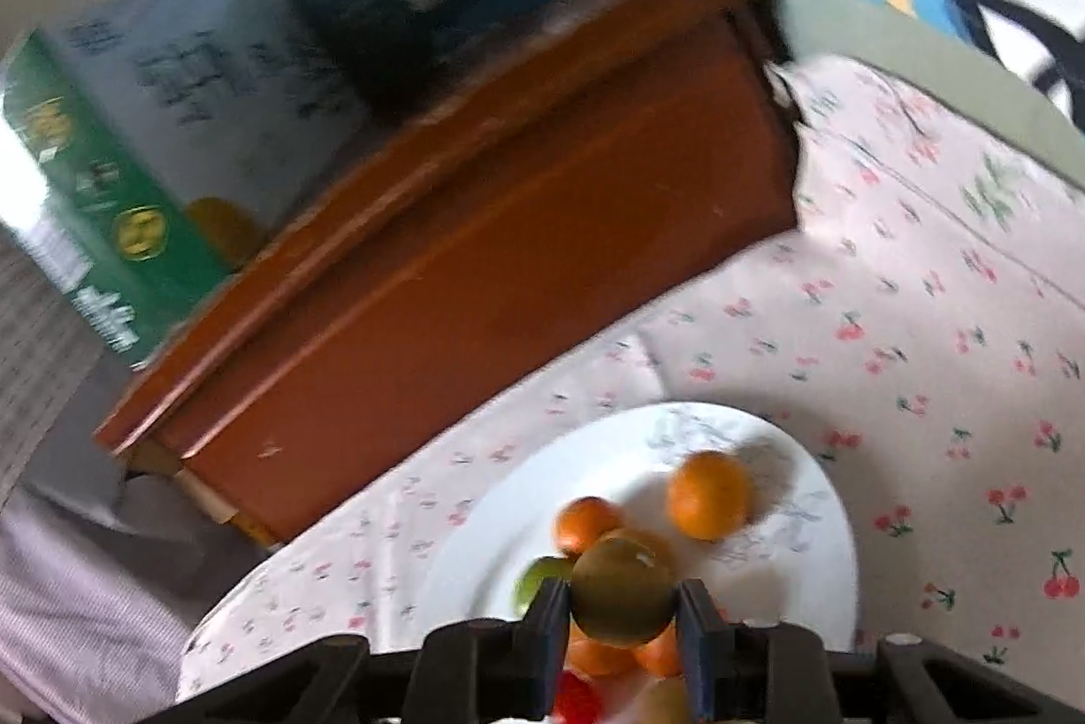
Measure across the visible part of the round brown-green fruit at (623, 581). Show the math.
Real size ≈ 2.7 cm
Endpoints: (615, 646), (630, 529)
Apparent size = sqrt((630 - 615)^2 + (646 - 529)^2) = 118 px
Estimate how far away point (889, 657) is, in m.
0.082
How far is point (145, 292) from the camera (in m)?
0.292
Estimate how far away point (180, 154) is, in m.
0.276
